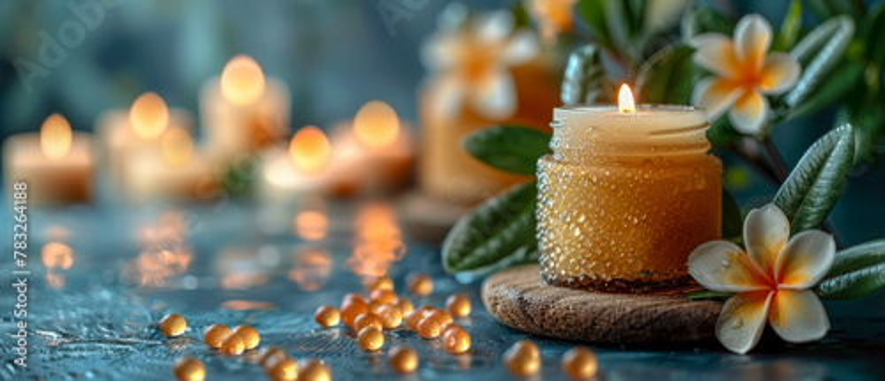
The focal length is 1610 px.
breadth of the flower petal located at [724, 268] = 1.9 cm
width across the lit candle located at [627, 195] = 7.5 cm
farther from camera (the lit candle located at [627, 195] vs the blurred candle in background located at [243, 110]) = the blurred candle in background
estimated depth of the plumeria flower with yellow center located at [767, 280] = 64.0 cm
distance from the wooden slice coaster located at [595, 312] to the green leaf located at [816, 179] = 10.3 cm
the blurred candle in background located at [243, 110] - width = 6.6 cm
